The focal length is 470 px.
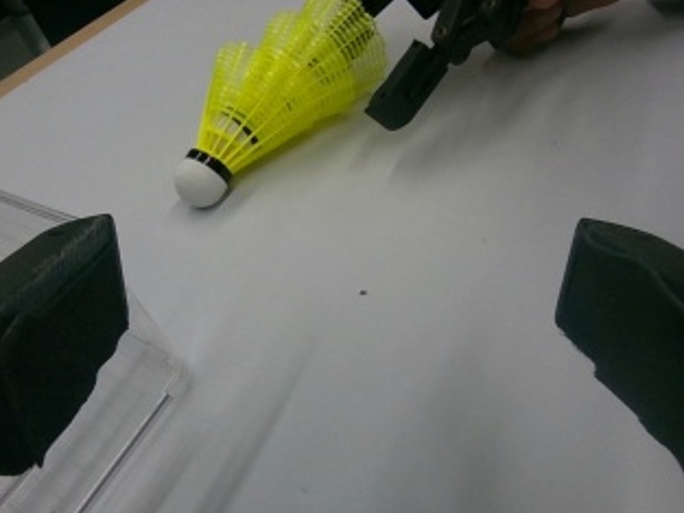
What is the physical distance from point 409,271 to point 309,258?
0.045m

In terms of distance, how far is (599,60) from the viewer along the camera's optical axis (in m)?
0.289

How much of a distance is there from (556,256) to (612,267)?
0.418ft

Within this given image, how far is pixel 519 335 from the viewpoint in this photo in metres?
0.173

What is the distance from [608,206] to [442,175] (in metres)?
0.072

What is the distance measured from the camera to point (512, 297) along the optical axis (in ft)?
0.603

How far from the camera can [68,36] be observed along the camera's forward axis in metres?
1.539

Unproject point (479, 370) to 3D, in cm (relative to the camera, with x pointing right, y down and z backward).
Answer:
(4.7, 3.9, -16.6)

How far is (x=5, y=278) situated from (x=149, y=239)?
178 millimetres

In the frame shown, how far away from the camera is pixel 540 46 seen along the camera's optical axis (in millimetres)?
311

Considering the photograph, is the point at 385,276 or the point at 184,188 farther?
the point at 184,188

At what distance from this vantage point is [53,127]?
341 millimetres

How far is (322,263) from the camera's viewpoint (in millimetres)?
210

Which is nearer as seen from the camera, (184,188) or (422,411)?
(422,411)

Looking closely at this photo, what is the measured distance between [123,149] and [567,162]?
0.263 metres

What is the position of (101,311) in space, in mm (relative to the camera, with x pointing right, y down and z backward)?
(-43, 10, -81)

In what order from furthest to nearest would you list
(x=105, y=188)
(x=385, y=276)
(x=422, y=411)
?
(x=105, y=188) → (x=385, y=276) → (x=422, y=411)

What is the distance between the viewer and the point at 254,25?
16.27 inches

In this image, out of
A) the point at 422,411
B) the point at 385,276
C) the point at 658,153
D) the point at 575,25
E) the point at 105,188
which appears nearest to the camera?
the point at 422,411

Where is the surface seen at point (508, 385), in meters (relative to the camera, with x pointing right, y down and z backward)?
(0.055, 0.043, -0.161)

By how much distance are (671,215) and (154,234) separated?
9.20 inches

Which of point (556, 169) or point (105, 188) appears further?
point (105, 188)

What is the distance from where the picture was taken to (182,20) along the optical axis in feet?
1.472
